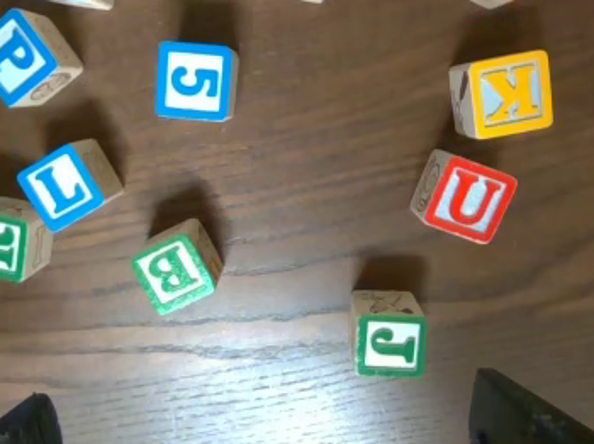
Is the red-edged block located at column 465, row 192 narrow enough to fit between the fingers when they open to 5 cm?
yes

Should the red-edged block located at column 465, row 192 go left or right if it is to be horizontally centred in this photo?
left

